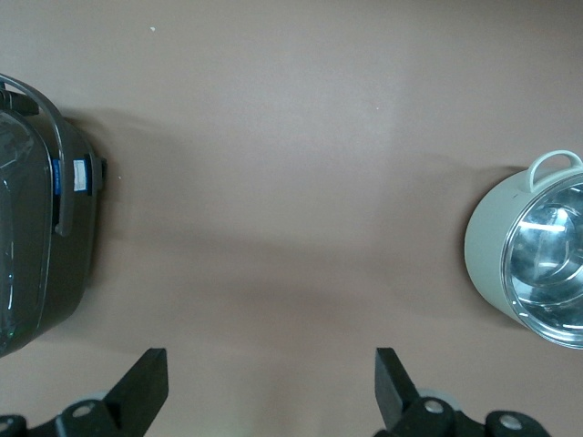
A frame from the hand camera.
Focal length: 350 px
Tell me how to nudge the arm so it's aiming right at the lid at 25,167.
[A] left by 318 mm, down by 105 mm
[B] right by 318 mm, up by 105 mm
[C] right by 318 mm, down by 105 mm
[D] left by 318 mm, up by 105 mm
[D] left by 318 mm, up by 105 mm
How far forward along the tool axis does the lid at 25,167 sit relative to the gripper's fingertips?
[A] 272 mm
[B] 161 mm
[A] 272 mm
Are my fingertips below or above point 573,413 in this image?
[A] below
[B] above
[B] above
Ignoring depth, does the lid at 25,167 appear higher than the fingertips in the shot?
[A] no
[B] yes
[B] yes
